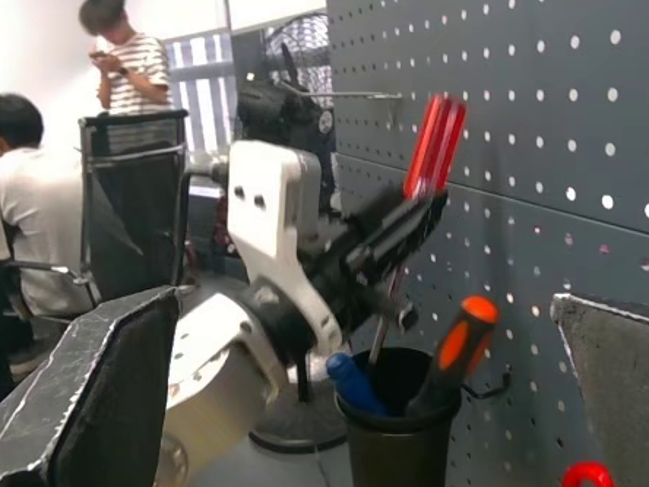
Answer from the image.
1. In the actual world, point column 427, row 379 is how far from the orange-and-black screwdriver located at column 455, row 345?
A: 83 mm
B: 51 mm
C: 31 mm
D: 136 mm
C
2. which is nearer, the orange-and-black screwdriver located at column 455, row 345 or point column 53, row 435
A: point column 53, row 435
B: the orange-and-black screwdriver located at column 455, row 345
A
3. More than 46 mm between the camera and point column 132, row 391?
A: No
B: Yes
B
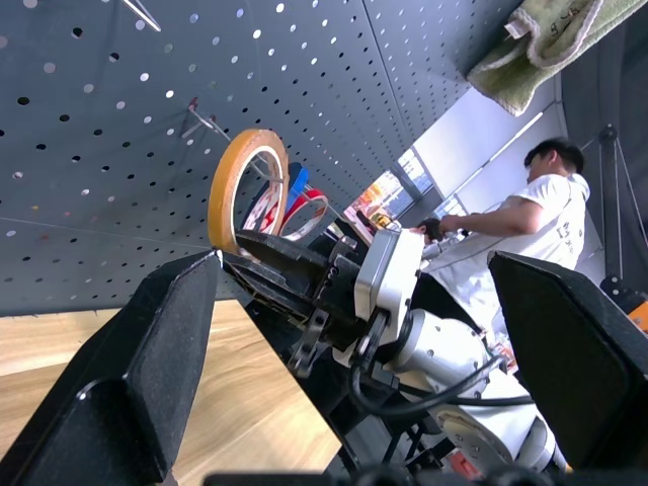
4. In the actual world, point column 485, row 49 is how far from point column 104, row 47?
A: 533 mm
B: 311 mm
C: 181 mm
A
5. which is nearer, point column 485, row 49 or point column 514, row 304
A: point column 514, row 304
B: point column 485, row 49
A
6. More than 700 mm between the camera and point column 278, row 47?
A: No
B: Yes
A
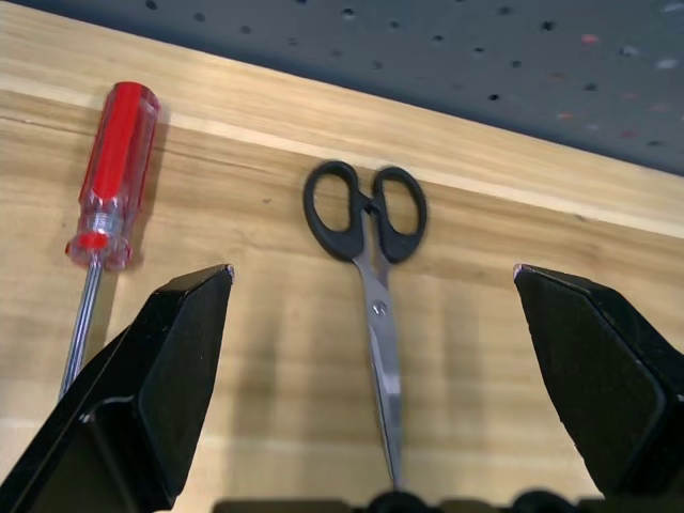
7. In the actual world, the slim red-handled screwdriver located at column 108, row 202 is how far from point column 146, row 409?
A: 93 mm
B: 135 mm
B
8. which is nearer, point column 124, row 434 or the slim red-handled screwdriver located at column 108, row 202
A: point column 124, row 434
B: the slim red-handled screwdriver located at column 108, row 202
A
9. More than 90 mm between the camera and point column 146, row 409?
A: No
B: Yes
A
